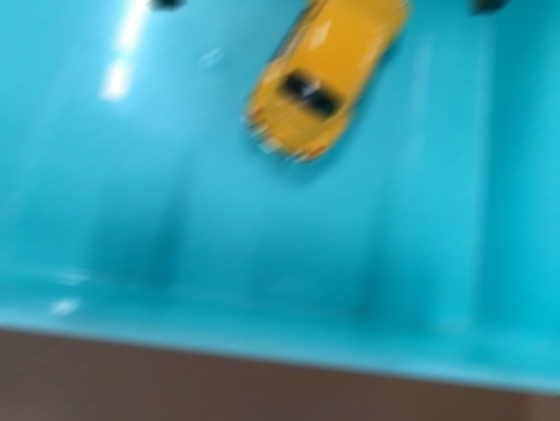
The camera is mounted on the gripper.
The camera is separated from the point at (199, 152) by 0.230 m.
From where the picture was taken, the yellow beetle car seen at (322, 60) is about 0.211 m away.
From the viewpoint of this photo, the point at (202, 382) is 0.219 m away.
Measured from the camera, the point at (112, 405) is 0.210 m away.
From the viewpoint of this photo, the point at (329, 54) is 0.212 m away.
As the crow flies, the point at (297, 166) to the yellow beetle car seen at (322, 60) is 0.053 m.
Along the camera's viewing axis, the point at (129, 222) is 0.220 m out.
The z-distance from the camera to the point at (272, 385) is 0.225 m.
